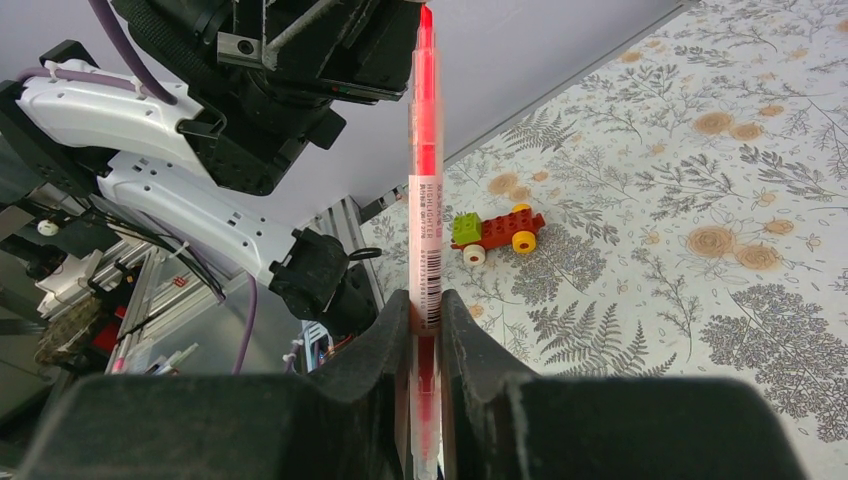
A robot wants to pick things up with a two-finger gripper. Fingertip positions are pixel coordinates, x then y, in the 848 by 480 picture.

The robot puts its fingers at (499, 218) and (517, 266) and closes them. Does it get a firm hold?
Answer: Yes

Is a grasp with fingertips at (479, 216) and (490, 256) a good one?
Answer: Yes

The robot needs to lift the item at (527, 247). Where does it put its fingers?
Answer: [[486, 214], [506, 253]]

